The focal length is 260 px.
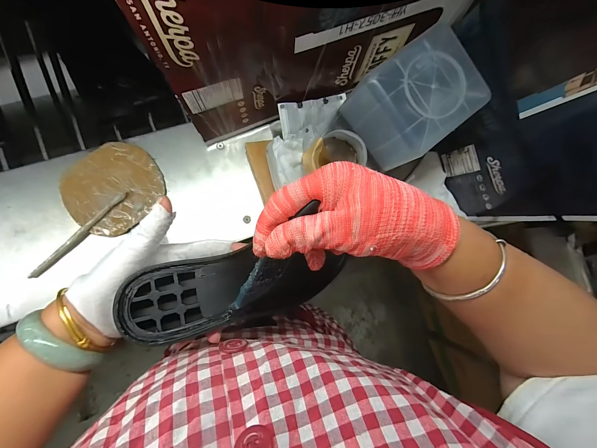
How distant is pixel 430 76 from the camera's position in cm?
34.0

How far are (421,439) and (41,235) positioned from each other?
1.925 ft

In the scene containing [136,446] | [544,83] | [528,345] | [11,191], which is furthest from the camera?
[11,191]

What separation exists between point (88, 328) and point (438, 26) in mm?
522

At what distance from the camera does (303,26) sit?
31.5 cm

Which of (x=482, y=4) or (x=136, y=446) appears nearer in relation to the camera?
(x=136, y=446)

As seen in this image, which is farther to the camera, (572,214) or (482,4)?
(482,4)

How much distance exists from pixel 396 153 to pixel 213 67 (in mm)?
278

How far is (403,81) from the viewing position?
0.335 m

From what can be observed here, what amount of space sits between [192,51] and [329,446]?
1.276ft

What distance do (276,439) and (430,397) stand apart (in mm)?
129

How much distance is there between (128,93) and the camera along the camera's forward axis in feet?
1.513

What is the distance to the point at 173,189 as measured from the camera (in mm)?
461

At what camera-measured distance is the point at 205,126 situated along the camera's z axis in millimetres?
426

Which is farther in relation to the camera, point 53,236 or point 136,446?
point 53,236

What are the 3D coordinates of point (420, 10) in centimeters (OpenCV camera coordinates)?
(17.7, -31.0, 37.3)

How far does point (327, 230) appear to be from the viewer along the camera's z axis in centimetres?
16.5

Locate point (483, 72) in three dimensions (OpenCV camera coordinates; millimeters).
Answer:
(275, -225, 381)

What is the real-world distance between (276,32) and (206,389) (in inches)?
14.56

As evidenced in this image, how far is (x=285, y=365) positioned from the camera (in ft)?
0.648

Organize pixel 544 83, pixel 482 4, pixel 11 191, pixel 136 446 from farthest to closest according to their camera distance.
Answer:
1. pixel 11 191
2. pixel 482 4
3. pixel 544 83
4. pixel 136 446

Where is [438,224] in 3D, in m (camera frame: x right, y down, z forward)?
(0.087, 0.000, 0.160)

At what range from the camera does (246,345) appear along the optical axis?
22.1 centimetres
